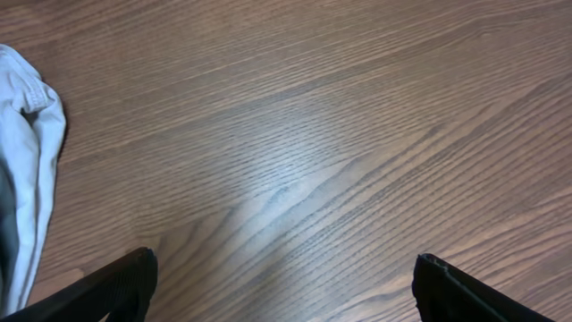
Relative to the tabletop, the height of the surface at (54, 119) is 16 mm.
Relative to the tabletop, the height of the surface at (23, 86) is 26 mm.
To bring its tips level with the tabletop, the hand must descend 175 mm.
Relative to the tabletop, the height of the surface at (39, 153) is 20 mm.
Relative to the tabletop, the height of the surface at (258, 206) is 0 mm.
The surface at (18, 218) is 23 mm above the tabletop.
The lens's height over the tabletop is 274 mm.
